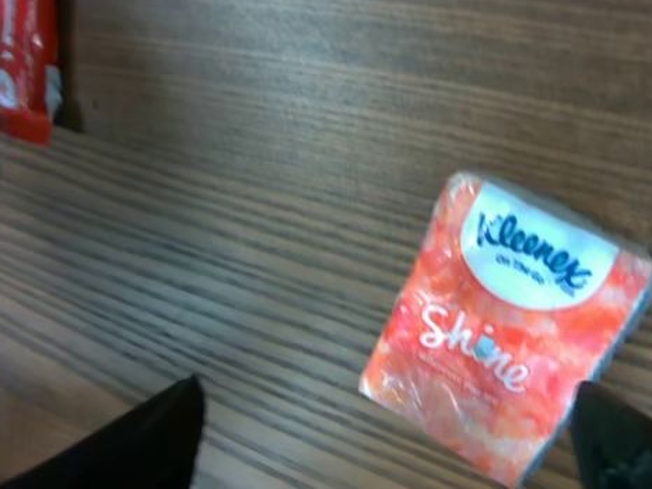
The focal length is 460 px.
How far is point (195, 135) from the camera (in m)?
0.171
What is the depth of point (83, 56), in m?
0.183
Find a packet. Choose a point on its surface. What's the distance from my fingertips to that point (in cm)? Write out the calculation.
Where the fingertips would meet: pixel (386, 403), depth ≈ 9.5 cm
Packet: pixel (526, 294), depth ≈ 11.4 cm
Forward = object depth - fingertip depth = 11.4 - 9.5 = 1.9 cm
Right of the fingertips ≈ 3.5 cm
Down from the fingertips ≈ -2.0 cm
Straight-line distance = √(forward² + right² + down²) = √(1.9² + 3.5² + (-2.0)²) = 4.5 cm
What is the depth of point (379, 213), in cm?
15.1
